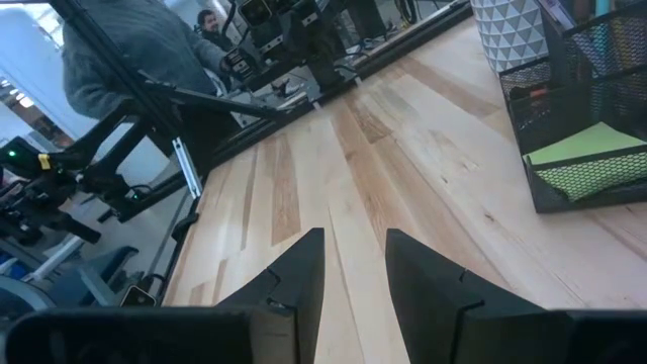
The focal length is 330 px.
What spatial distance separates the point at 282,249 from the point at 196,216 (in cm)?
28.5

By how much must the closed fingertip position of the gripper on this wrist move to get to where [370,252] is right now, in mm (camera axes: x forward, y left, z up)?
(225, -36, -52)

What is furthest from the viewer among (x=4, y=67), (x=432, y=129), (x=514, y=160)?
(x=4, y=67)

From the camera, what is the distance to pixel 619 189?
0.787 ft

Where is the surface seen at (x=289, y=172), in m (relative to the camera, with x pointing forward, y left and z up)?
(0.572, 0.061, 0.019)

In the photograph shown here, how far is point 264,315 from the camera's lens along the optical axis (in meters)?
0.04

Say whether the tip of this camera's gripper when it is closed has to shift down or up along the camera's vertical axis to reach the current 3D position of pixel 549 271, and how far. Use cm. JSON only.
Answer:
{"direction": "down", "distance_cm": 4.5}

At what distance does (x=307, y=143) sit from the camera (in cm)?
63.1

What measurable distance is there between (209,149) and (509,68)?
66.3 centimetres

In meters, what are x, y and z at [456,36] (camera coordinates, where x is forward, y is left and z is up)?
(0.656, -0.266, 0.295)

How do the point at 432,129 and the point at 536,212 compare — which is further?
the point at 432,129

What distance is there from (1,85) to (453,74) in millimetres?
4703

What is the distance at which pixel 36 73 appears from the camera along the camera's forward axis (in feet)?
11.31

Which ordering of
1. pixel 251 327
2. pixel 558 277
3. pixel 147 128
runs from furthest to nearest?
pixel 147 128 > pixel 558 277 > pixel 251 327

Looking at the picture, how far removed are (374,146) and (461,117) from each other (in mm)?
126

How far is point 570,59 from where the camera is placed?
11.89 inches

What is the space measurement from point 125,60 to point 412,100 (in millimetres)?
581

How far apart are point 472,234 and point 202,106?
70.7cm

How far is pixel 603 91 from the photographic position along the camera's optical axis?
0.29 m

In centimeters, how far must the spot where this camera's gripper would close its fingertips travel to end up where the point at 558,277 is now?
19.8

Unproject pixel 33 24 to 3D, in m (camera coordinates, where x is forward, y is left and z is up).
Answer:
(3.385, 3.028, 1.651)

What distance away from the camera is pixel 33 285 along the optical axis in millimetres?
1240

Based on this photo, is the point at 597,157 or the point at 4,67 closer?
the point at 597,157

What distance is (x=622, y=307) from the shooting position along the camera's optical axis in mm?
196

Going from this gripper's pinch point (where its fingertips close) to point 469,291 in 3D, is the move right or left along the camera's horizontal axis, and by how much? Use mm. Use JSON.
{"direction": "right", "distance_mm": 18}

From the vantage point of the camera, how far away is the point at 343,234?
0.38 metres

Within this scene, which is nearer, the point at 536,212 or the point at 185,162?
the point at 536,212
